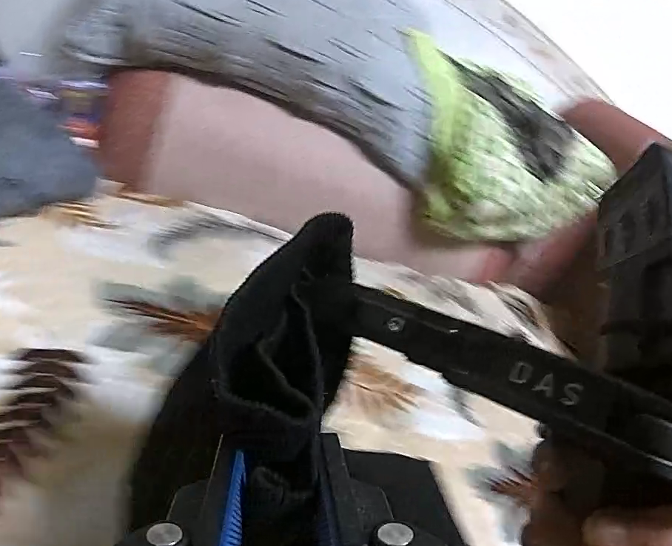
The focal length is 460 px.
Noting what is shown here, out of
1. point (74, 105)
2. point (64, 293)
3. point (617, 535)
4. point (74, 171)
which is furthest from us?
point (74, 105)

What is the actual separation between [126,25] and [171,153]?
19.8 cm

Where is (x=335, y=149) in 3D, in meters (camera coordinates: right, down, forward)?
(0.002, -0.194, 0.697)

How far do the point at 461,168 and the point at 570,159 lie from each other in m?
0.287

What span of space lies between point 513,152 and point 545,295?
403mm

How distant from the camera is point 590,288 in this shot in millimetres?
905

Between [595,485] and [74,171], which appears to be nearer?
[595,485]

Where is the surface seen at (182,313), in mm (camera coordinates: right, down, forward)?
(-141, 35, 403)

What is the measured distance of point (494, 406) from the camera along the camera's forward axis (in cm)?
53.5

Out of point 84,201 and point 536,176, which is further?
point 536,176

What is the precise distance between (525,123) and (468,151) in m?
0.184

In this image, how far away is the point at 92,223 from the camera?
0.448 m

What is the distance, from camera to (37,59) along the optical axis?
67.1 cm

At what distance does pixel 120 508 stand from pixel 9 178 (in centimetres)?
34.2

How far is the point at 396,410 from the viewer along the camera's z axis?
0.435 metres

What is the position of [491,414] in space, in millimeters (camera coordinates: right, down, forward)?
(194, 167, 518)

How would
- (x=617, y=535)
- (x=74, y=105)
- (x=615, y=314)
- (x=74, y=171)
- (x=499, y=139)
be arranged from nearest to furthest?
1. (x=617, y=535)
2. (x=615, y=314)
3. (x=74, y=171)
4. (x=74, y=105)
5. (x=499, y=139)

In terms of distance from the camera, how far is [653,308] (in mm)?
128

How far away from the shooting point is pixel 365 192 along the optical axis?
28.64 inches

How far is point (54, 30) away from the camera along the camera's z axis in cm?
65.5

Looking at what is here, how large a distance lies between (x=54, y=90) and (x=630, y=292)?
0.654 m

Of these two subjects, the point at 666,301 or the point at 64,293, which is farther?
the point at 64,293

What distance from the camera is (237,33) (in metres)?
0.553
